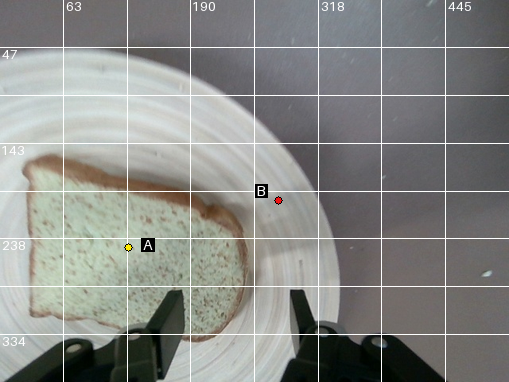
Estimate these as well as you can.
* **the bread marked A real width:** 14 cm
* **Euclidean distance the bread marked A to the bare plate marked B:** 10 cm
